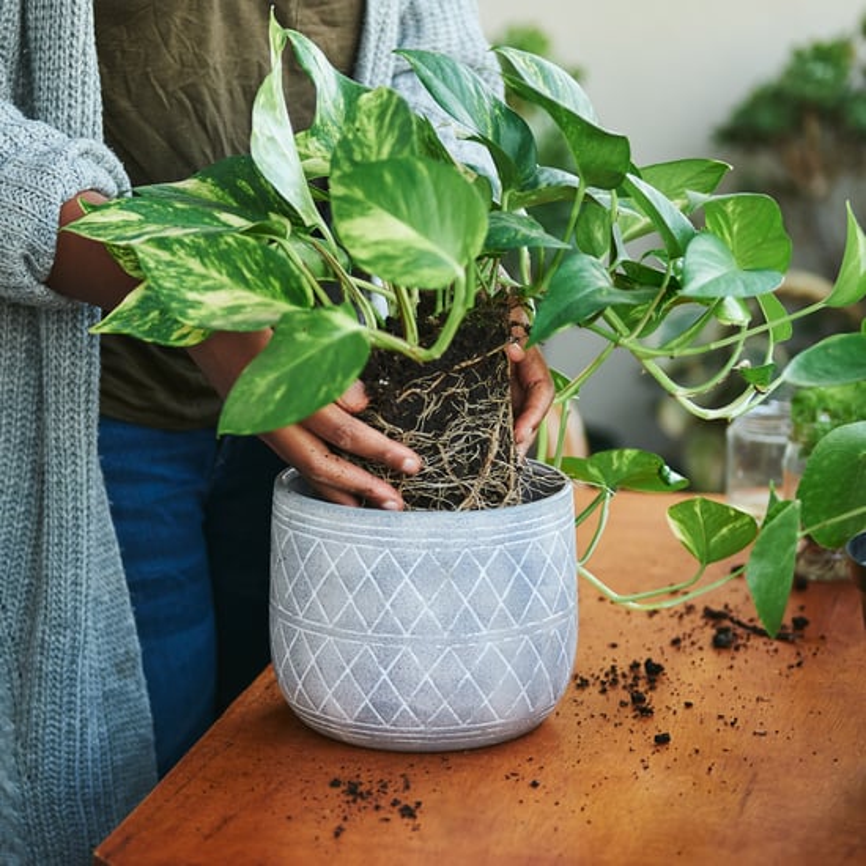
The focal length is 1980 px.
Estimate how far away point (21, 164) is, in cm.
122.4
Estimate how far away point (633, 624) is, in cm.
139.3
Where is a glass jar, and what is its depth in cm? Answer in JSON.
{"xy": [756, 455], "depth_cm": 170.0}
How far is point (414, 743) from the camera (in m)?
1.16
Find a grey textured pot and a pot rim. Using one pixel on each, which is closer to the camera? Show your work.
Grey textured pot: at (422, 618), depth ≈ 112.8 cm
Pot rim: at (539, 474), depth ≈ 124.7 cm
Comparison: 112.8 < 124.7
Answer: grey textured pot
